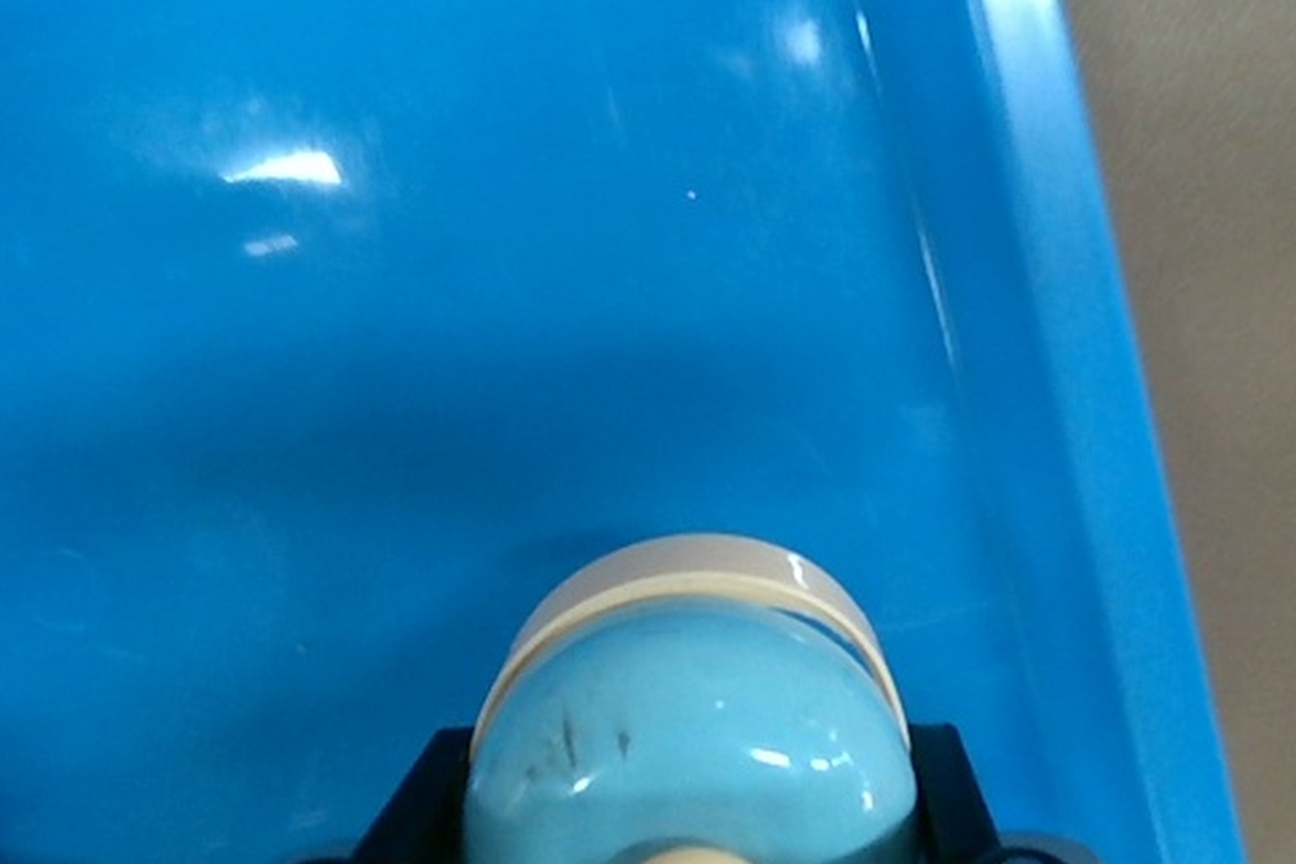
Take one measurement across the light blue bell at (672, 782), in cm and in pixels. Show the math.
Actual span ≈ 5.4 cm
Endpoints: (468, 782), (916, 782)
Span in pixels = 916 - 468 = 448 px
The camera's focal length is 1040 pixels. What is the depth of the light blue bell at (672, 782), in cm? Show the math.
Distance from the camera = focal length × actual span / span in pixels = 1040 × 5.4 / 448 = 12.5 cm
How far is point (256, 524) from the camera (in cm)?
19.3
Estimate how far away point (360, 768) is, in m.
0.203
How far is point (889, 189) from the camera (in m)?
0.181
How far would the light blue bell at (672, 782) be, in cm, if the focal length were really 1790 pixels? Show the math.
Distance from the camera = focal length × actual span / span in pixels = 1790 × 5.4 / 448 = 21.6 cm
